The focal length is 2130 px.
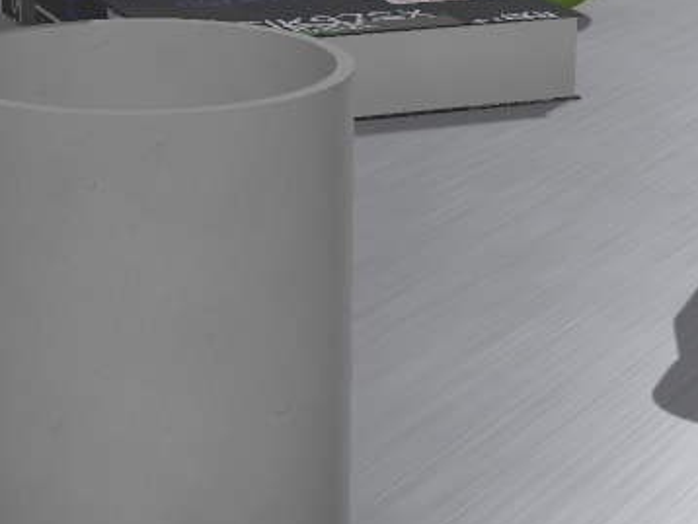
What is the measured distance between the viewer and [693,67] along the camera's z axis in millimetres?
817

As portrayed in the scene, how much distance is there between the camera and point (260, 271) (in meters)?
0.351

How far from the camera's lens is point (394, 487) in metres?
0.442

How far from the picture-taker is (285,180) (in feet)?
1.147

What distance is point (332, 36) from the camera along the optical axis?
0.718 meters
